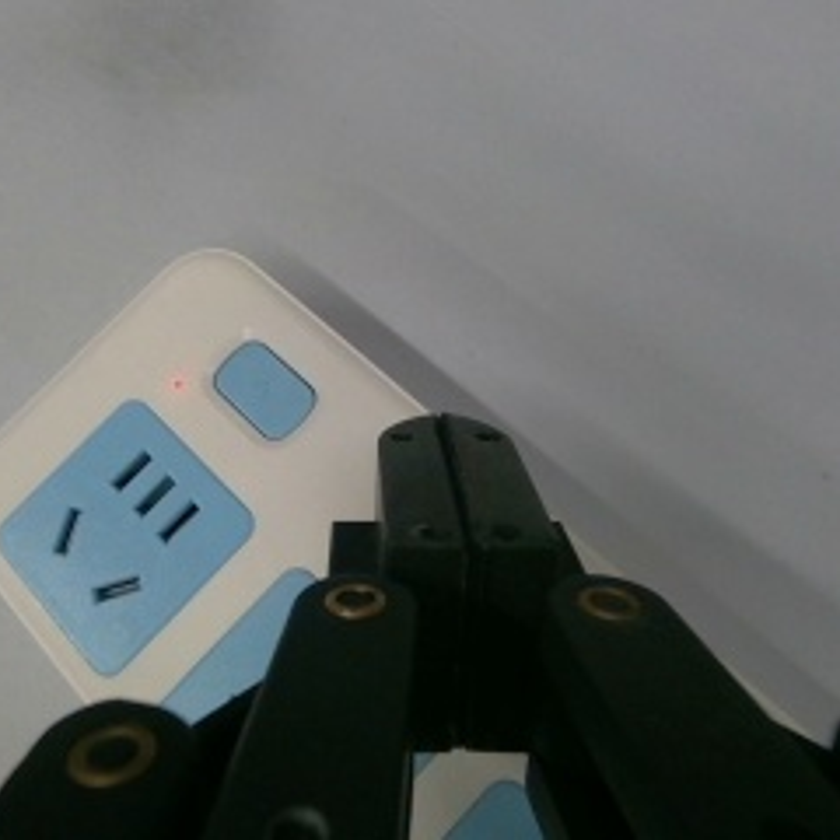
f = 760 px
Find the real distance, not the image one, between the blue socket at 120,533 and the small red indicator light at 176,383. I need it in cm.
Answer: 2.7 cm.
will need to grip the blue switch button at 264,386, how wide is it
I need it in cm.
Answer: 1.2 cm.
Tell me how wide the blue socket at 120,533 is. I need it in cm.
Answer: 3.4 cm.
